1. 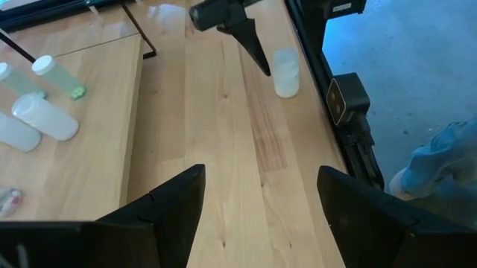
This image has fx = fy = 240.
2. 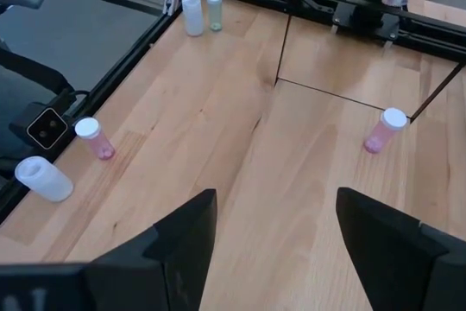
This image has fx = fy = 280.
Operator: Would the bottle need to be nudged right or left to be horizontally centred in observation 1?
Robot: right
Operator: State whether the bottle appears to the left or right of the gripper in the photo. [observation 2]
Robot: left
